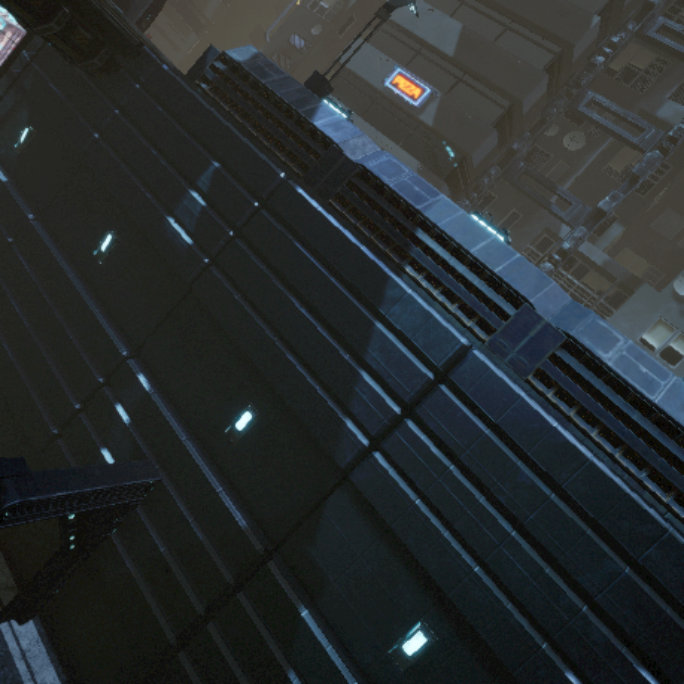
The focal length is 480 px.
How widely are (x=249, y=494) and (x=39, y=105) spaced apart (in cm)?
1396

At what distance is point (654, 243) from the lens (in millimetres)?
23499

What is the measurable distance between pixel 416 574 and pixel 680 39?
2503cm

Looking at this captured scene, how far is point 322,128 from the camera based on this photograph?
11819 mm

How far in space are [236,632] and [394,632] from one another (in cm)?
328

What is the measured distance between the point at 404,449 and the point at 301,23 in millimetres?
26147

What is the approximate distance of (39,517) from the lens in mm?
8900

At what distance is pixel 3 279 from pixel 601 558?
16.7 metres

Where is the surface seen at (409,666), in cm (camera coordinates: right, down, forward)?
(124, 591, 895)

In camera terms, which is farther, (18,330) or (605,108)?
(605,108)

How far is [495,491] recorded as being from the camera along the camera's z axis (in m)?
8.66

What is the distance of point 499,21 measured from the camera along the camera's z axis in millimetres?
20495

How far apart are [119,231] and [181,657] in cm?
1045

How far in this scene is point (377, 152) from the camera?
1185 centimetres

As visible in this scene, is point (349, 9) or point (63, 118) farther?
point (349, 9)

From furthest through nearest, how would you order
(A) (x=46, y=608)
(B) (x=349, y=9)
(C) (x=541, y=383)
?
(B) (x=349, y=9), (A) (x=46, y=608), (C) (x=541, y=383)

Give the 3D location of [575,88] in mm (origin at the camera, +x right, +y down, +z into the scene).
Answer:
(10338, -11194, 20341)

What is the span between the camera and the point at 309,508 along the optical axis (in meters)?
10.1

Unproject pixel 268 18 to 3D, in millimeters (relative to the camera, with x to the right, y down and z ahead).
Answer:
(-5780, -25812, 37037)

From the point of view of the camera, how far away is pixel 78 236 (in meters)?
13.7

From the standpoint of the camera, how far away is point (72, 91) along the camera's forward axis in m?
14.6

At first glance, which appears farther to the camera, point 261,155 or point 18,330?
point 18,330

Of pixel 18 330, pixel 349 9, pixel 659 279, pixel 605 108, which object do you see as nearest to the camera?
pixel 18 330
